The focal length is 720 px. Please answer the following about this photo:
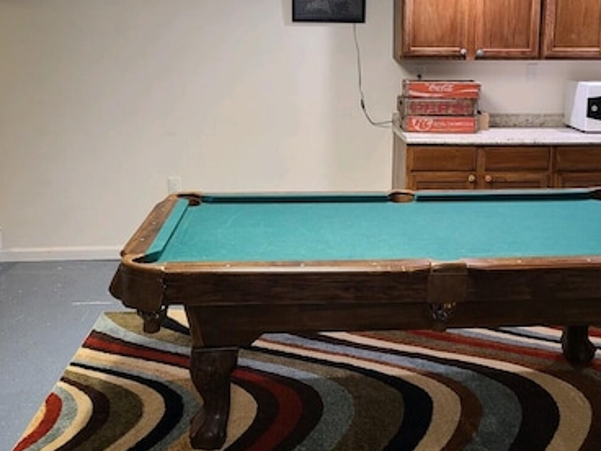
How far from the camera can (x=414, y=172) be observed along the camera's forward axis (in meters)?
4.46

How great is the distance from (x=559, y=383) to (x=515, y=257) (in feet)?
3.60

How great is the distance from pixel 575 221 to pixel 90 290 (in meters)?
2.91

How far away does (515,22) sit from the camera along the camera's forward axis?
447 centimetres

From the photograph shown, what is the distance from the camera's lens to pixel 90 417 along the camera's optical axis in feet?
9.74

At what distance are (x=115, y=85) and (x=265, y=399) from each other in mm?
2678

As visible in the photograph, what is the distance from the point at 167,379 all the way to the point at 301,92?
7.71ft

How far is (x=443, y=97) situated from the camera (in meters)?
4.57

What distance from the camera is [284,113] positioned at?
4940mm

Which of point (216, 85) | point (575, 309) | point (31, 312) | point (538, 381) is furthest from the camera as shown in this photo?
point (216, 85)

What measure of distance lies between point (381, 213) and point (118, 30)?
266cm

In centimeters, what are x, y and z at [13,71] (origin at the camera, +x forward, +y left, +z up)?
(481, 187, 102)

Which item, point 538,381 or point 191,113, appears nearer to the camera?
point 538,381

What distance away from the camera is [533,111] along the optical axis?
4951mm

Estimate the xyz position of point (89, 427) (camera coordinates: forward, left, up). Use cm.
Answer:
(289, 81, -77)

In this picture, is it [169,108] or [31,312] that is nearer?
[31,312]

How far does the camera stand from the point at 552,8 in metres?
4.44

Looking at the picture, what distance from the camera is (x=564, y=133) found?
4603 mm

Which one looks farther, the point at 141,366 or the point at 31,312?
the point at 31,312

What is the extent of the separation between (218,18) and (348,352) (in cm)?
247

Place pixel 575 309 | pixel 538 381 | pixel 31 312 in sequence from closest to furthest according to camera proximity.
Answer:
pixel 575 309 < pixel 538 381 < pixel 31 312

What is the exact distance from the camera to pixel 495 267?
223 centimetres

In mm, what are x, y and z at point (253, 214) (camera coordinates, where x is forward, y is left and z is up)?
(3006, 190, 46)
